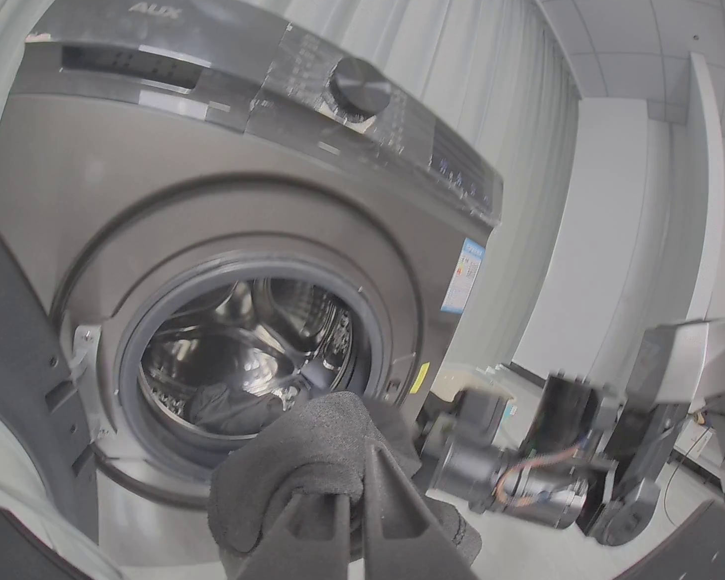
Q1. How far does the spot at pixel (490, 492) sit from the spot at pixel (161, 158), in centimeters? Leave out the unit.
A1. 34.0

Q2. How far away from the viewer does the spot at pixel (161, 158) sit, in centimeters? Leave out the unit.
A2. 14.7

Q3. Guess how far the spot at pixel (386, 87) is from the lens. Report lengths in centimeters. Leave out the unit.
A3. 21.1

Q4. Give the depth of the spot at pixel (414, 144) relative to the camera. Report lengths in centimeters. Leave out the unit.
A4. 25.6

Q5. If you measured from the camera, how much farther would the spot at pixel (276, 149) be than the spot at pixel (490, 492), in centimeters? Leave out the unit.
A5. 4.7

